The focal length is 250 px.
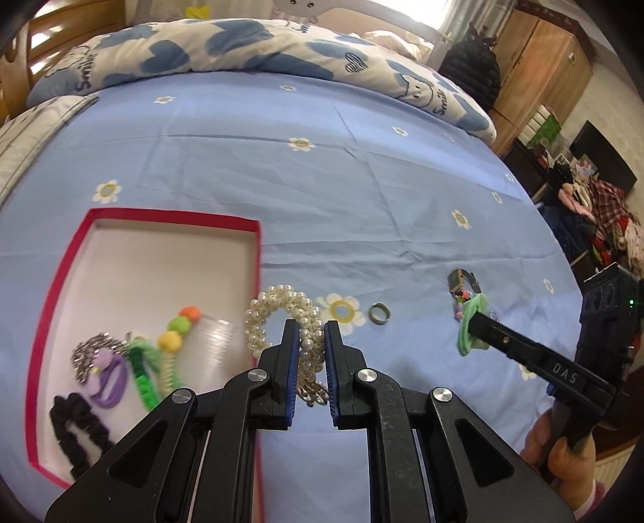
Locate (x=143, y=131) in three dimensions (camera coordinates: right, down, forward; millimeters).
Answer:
(-302, -240, 323)

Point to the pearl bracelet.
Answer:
[282, 318]

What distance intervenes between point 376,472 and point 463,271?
13.99 inches

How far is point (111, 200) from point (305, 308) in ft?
0.99

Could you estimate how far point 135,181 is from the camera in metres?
0.27

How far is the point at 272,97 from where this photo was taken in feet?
1.62

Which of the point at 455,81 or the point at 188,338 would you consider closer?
the point at 188,338

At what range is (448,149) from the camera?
62.6 centimetres

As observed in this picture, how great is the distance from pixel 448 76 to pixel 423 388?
2271 millimetres

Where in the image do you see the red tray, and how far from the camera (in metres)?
(258, 258), 0.228 metres

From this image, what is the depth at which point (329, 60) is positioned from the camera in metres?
0.58

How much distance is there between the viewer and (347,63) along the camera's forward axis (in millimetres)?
603

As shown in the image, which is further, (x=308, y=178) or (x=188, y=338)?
(x=308, y=178)

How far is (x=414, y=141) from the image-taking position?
56.2 centimetres

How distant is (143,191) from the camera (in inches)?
10.24

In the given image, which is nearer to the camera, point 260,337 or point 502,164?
point 260,337

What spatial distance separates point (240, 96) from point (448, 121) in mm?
841

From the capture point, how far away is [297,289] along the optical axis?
0.813 feet

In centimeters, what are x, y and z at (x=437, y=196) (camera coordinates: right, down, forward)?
(24.9, -13.6, 43.2)
